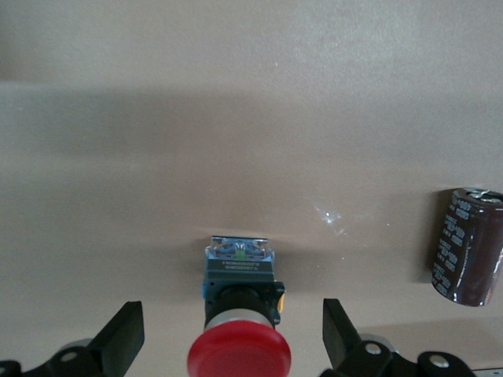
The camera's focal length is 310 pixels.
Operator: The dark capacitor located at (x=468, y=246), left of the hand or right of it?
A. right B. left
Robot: A.
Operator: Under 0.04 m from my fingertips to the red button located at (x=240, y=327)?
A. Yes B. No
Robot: B.
